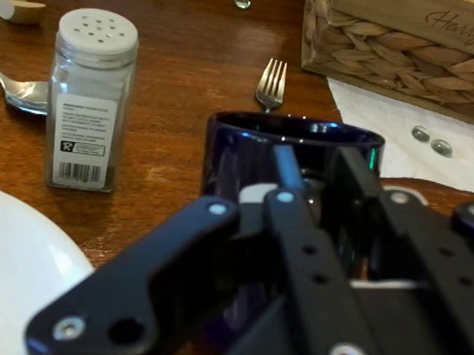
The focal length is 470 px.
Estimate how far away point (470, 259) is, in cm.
9.5
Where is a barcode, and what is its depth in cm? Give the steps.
Location: (80, 172)
Edges: (58, 169), (100, 175)
Span in the image = √((100 − 58)² + (175 − 169)²) = 42 px
Real span ≈ 2.4 cm
Depth = focal length × real span ÷ span in the image = 470 × 2.4 ÷ 42 = 26.9 cm
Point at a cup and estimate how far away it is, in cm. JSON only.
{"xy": [232, 148], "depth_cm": 18.4}
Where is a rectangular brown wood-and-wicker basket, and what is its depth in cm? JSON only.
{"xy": [447, 27], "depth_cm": 42.5}
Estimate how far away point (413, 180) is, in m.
0.391
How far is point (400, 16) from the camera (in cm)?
42.6
